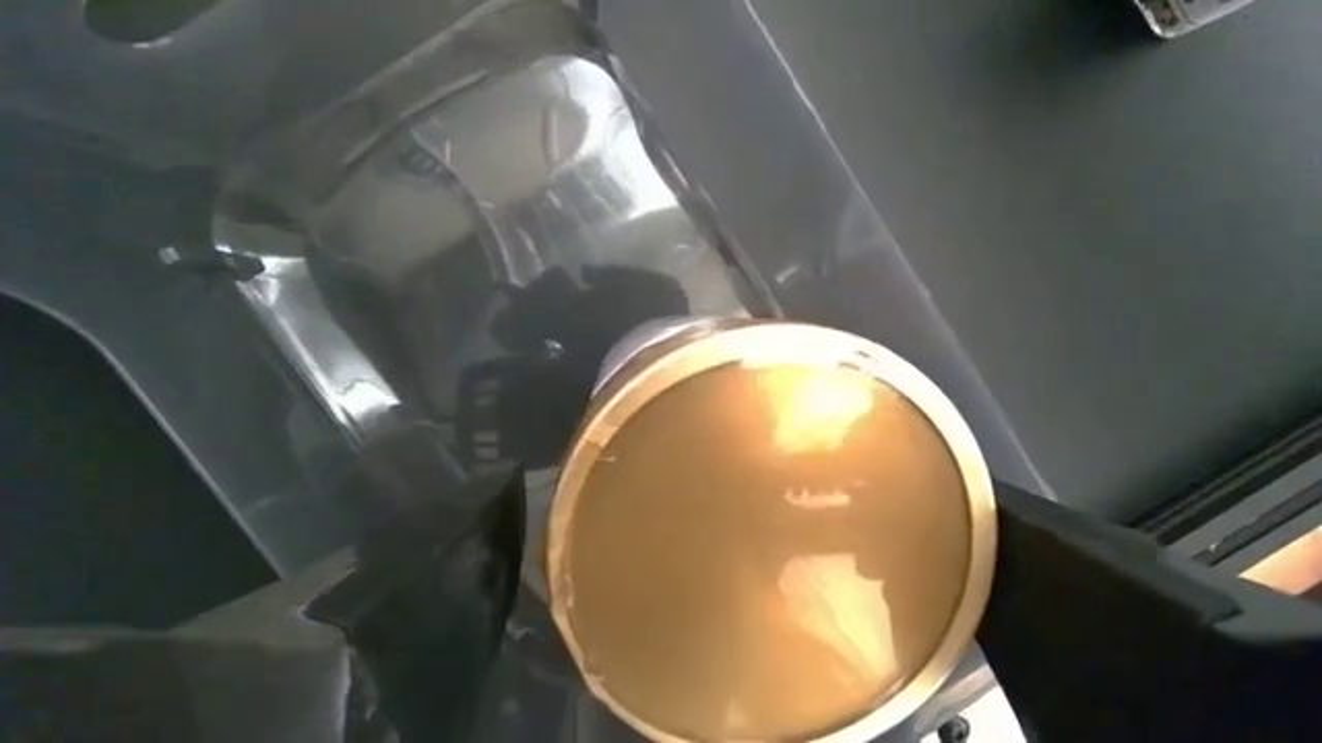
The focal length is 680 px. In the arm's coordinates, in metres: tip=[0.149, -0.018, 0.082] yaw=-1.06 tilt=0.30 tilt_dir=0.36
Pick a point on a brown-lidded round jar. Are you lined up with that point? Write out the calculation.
Brown-lidded round jar: pixel (769, 529)
Going straight down, the gripper lands at: (729, 492)
Offset right in the picture ~ 0.002 m
Offset up in the picture ~ 0.001 m
Picture right, in the arm's axes = (cos(yaw), sin(yaw)) = (cos(-1.06), sin(-1.06)) = (0.489, -0.872)
Picture up, in the arm's axes = (-sin(yaw), cos(yaw)) = (0.872, 0.489)
Move = offset right * picture right + offset up * picture up = 0.002 * (0.489, -0.872) + 0.001 * (0.872, 0.489) = (0.002, -0.001) m
Target = tip + move = (0.149, -0.018) + (0.002, -0.001) = (0.151, -0.019) m
Length of the move = sqrt(0.002**2 + (-0.001)**2) = 0.002 m
Lined up (within 0.02 m)? 0.002 < 0.02, so yes
